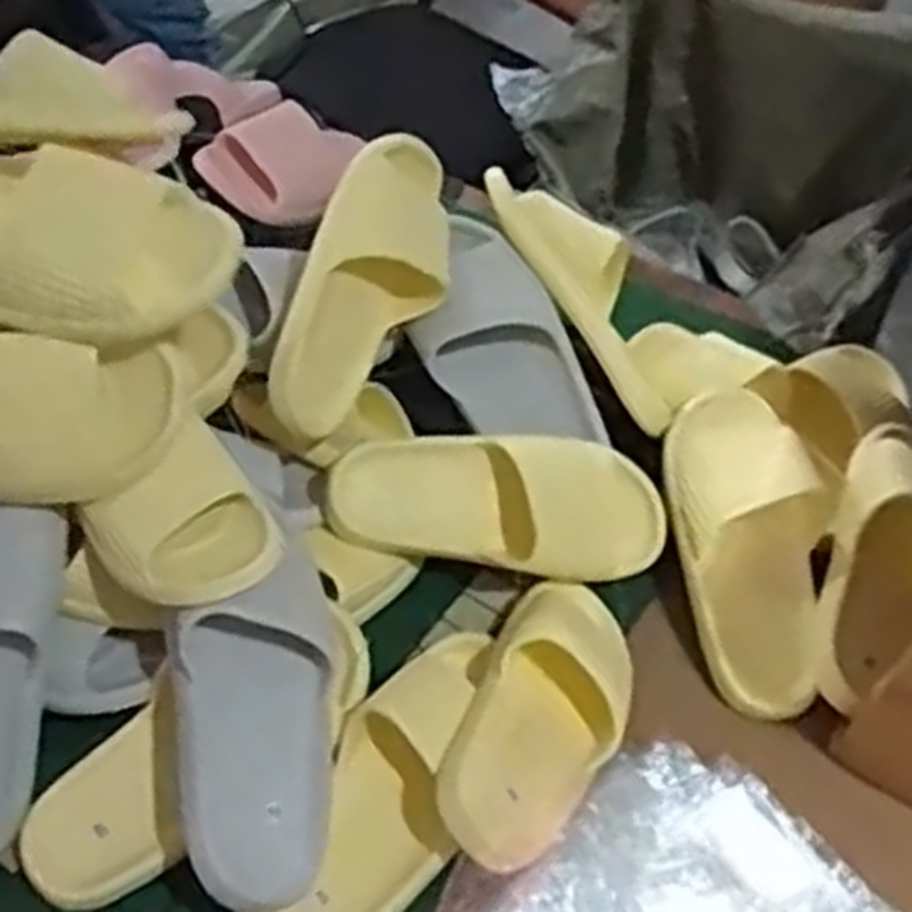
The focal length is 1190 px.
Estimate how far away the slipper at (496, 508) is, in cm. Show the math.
Edge pixels: (327, 472), (668, 528)
Actual span across the view ≈ 26.0 cm
Span in pixels = √((668 - 327)² + (528 - 472)²) = 346 px
Depth = focal length · actual span / span in pixels = 1190 · 26.0 / 346 = 89.4 cm
